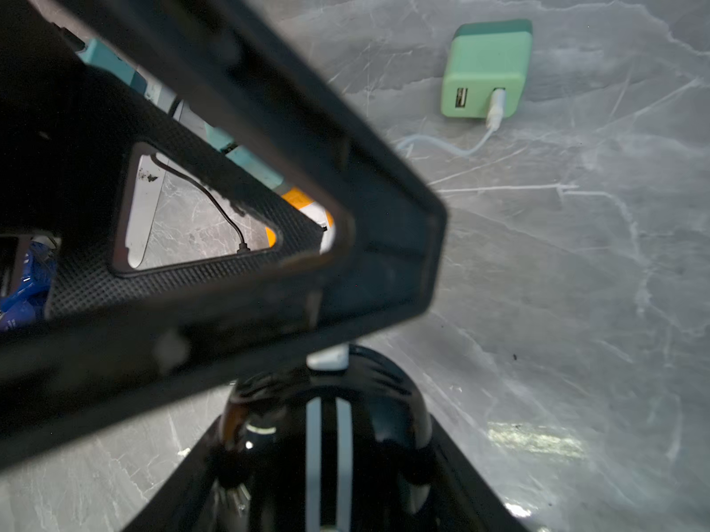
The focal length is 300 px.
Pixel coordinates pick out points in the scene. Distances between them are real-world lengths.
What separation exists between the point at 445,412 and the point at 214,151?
170 mm

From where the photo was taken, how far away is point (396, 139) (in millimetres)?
208

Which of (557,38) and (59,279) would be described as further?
(557,38)

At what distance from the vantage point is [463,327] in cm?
18.1

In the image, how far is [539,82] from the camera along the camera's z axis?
191 mm

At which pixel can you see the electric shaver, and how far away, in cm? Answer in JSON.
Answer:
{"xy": [325, 442], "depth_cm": 6.4}

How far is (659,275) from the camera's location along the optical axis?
163mm

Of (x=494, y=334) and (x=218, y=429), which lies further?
(x=494, y=334)

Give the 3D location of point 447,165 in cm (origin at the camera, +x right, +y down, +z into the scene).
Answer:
(5.8, -6.0, 19.7)

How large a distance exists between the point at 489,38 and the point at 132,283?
8.23 inches

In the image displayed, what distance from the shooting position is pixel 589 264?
0.171 metres

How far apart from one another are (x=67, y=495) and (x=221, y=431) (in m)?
0.312

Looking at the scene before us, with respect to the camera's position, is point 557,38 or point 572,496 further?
point 557,38

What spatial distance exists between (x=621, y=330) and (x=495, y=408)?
7.0 cm

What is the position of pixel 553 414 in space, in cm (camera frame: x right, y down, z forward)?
(10.0, 7.0, 16.5)

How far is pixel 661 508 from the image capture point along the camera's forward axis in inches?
5.93

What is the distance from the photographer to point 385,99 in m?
0.215

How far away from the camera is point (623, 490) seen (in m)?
0.154
